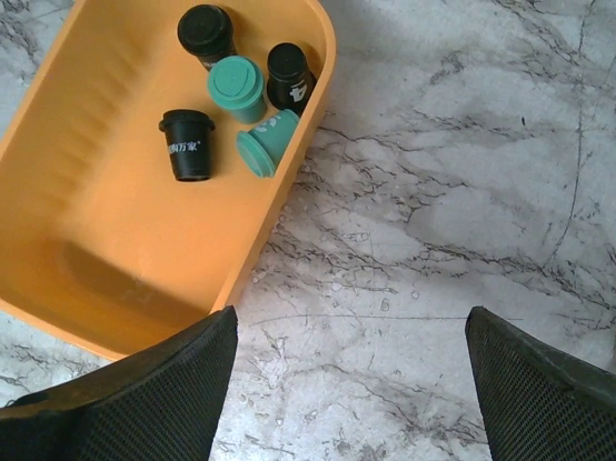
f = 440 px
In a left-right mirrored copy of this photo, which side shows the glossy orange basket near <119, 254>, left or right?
Right.

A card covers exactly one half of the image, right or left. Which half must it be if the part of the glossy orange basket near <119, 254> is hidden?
Left.

